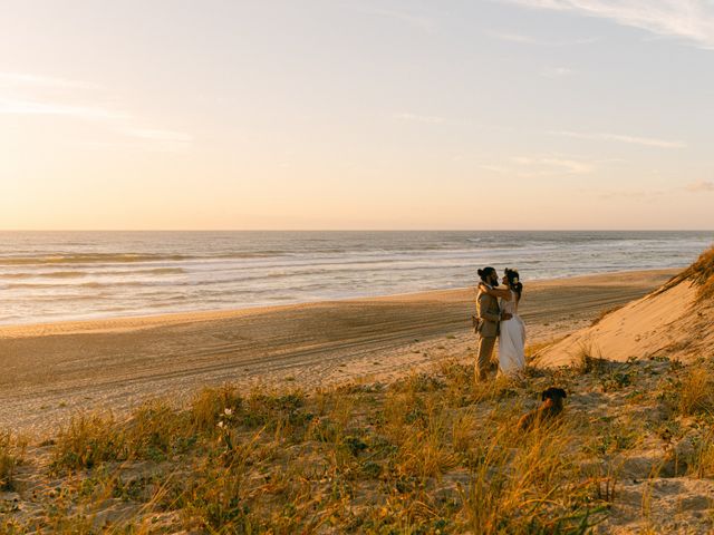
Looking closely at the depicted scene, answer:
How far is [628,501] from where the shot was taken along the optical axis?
413 cm

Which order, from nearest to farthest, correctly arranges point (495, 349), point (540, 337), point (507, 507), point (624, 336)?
point (507, 507), point (624, 336), point (495, 349), point (540, 337)

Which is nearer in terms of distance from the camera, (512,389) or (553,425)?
(553,425)

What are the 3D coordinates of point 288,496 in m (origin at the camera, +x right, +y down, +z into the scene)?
(-0.57, 1.90, 4.68)

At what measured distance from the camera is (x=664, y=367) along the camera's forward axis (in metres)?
8.06

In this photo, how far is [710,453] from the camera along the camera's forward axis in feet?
15.1

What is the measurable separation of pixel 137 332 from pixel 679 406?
1586 centimetres

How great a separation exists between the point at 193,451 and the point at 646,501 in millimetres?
4463

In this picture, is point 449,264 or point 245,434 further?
point 449,264

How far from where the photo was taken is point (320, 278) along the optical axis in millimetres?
40125

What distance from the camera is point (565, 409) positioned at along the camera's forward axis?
6.61 m

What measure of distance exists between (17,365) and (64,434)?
8.77 meters

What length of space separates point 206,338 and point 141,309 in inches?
399

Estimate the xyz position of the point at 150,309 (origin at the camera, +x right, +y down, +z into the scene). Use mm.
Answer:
(-9453, 1911, 25750)

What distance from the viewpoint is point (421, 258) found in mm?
64750

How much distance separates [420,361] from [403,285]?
73.0 ft

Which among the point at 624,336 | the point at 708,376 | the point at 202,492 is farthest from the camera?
the point at 624,336

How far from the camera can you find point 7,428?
9094 millimetres

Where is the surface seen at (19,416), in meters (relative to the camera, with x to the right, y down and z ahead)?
(-5.87, 2.59, 9.81)

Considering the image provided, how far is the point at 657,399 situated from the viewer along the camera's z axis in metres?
6.62

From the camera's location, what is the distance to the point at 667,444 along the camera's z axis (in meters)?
5.21

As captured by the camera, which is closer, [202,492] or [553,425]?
[202,492]

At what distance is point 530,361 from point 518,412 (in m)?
5.25
